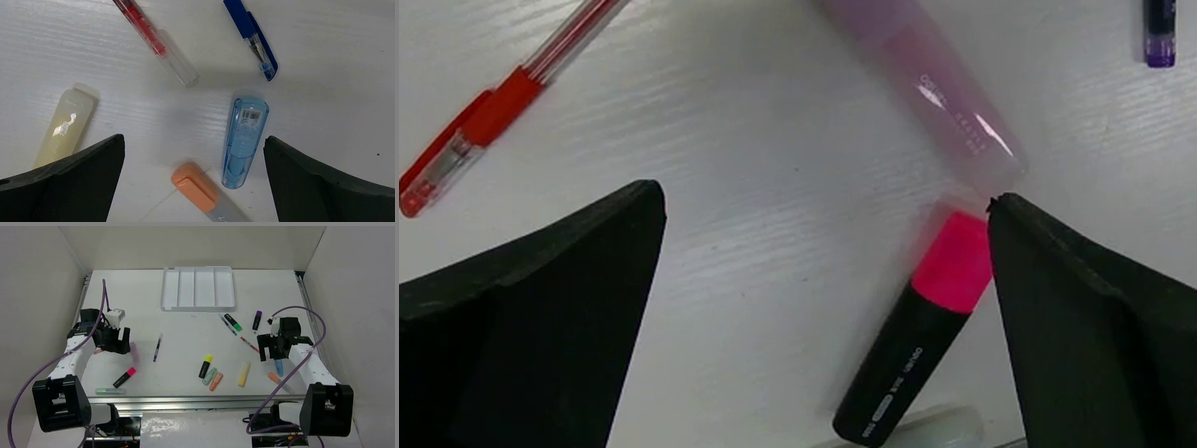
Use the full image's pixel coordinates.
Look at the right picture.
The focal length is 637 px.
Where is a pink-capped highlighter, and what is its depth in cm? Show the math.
Location: (917, 329)
Edge pixels: (890, 314), (947, 348)
Span in pixels = √((947 − 890)² + (348 − 314)²) = 66 px
Physical span ≈ 2.5 cm
Distance = focal length × physical span / span in pixels = 637 × 2.5 / 66 = 24.1 cm
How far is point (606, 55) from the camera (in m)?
0.210
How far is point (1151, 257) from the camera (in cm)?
25.5
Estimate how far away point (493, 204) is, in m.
0.220
